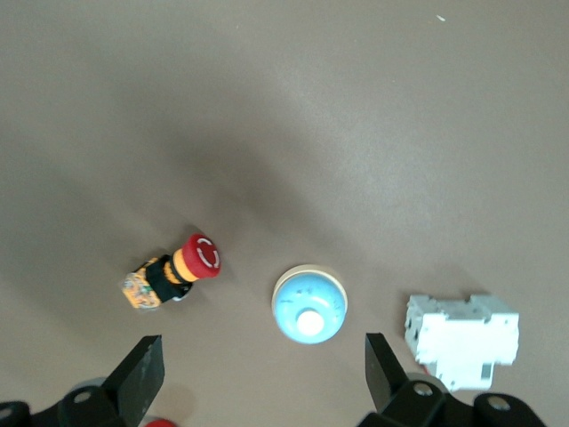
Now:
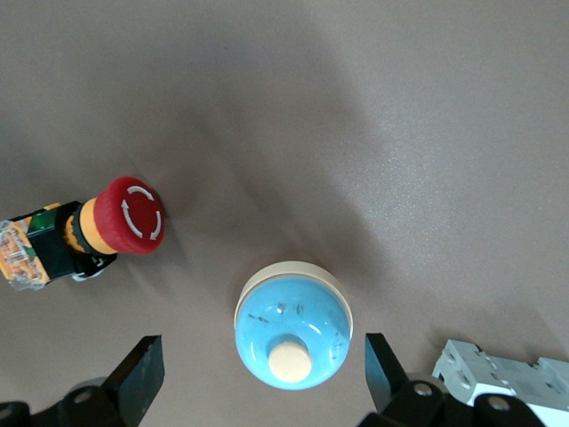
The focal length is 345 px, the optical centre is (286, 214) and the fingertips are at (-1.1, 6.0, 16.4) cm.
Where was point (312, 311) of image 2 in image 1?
[318, 290]
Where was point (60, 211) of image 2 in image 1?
[160, 261]
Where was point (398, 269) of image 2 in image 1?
[367, 256]
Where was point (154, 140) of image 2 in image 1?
[204, 209]
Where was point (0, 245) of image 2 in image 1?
[129, 288]
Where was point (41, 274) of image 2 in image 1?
[156, 301]
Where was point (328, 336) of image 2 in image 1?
[330, 303]
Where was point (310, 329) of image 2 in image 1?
[319, 301]
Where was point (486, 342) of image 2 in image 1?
[434, 292]
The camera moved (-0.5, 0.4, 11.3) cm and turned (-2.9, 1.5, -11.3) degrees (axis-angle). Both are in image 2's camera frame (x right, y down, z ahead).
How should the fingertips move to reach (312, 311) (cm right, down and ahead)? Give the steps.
In image 1: (318, 290)
Lens distortion: small
Corrected for the turn = (318, 290) rotated by (2.9, -1.5, 11.3) degrees = (295, 276)
Shift in y = 276 - 311 = -35 px
Pixels from centre = 276 - 214 = 62 px
Depth = (focal length * move down - pixels from centre * move ahead) / shift = (345 * 0.4 - 62 * 11.3) / (-35) = (138 - 700.6) / (-35) = -562.6 / (-35) = 16.1 cm
Right of the camera = (x - centre x) * depth / focal length = (312 - 286) * 16.1 / 345 = 1.2 cm
Down from the camera = (y - centre y) * depth / focal length = (311 - 214) * 16.1 / 345 = 4.5 cm
Offset = (right, down, depth) - fingertips = (1.2, 4.5, 16.1) - (-1.1, 6.0, 16.4) = (2.3, -1.5, -0.3) cm
Between the fingers? maybe
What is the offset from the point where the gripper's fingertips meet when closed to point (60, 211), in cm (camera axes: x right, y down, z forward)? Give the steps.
In image 1: (160, 261)
Lens distortion: small
Corrected for the turn = (160, 261) rotated by (2.9, -1.5, 11.3) degrees = (145, 217)
Shift in x = 145 - 60 = 85 px
Pixels from centre = 145 - 286 = -141 px
Depth = (focal length * move right - pixels from centre * move ahead) / shift = (345 * (-0.5) - (-141) * 11.3) / 85 = (-172.5 - (-1593.3)) / 85 = 1420.8 / 85 = 16.7 cm
Right of the camera = (x - centre x) * depth / focal length = (60 - 286) * 16.7 / 345 = -10.9 cm
Down from the camera = (y - centre y) * depth / focal length = (211 - 214) * 16.7 / 345 = -0.1 cm
Offset = (right, down, depth) - fingertips = (-10.9, -0.1, 16.7) - (-1.1, 6.0, 16.4) = (-9.8, -6.1, 0.3) cm
Between the fingers? no
